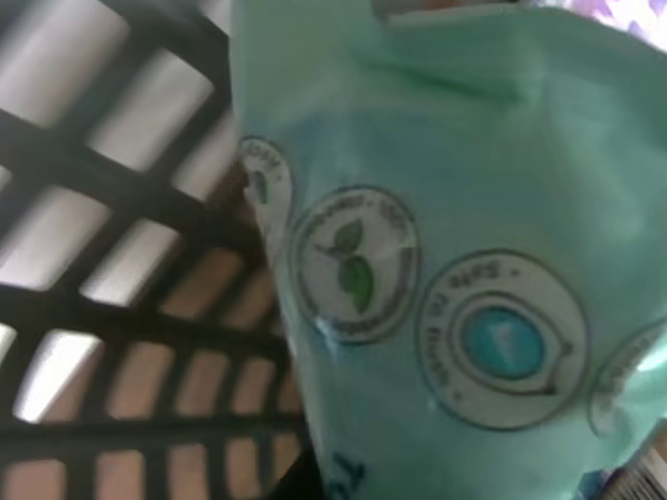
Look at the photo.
### How distant is the spot at (x=170, y=76) from the pale green packet at pixel (x=516, y=262) in mm?
I get 94 mm.

### What depth would a depth sensor at the camera report for the pale green packet at pixel (x=516, y=262) in mm?
It's about 63 mm away.

### closer to camera: the spot at (x=47, y=405) or the spot at (x=541, y=231)?
The spot at (x=541, y=231) is closest.

### I'd like the distance from the camera to the spot at (x=526, y=163). (Unit: mm)
Close to 65 mm.

### The spot at (x=356, y=450) — depth in mm?
The camera is 68 mm from the spot at (x=356, y=450).

### need distance the spot at (x=541, y=231) to the spot at (x=47, y=405)
(Unit: mm)
Straight line: 134 mm.

### Is the spot at (x=178, y=148) out past 60 mm from the camera?
Yes

### Is the spot at (x=170, y=76) or the spot at (x=11, y=6) the nearer one?
It's the spot at (x=11, y=6).

